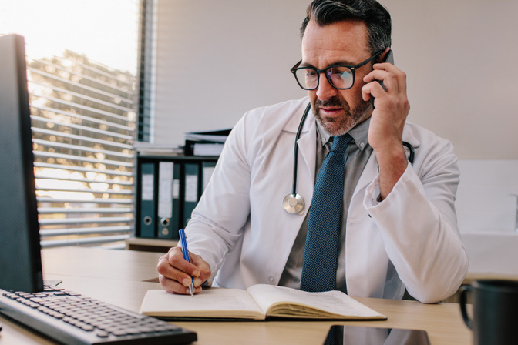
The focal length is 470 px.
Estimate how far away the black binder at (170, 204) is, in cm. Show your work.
Edge pixels: (169, 161), (168, 239)
Actual size ~ 39.3 cm
Size in the image = sqrt((169 - 168)**2 + (239 - 161)**2) = 78 px
Depth = focal length * actual size / size in the image = 470 * 39.3 / 78 = 236.8 cm
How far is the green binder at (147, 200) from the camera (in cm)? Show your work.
Edge pixels: (146, 162), (146, 238)
Actual size ~ 38.8 cm
Size in the image = 238 - 162 = 76 px
Depth = focal length * actual size / size in the image = 470 * 38.8 / 76 = 239.9 cm
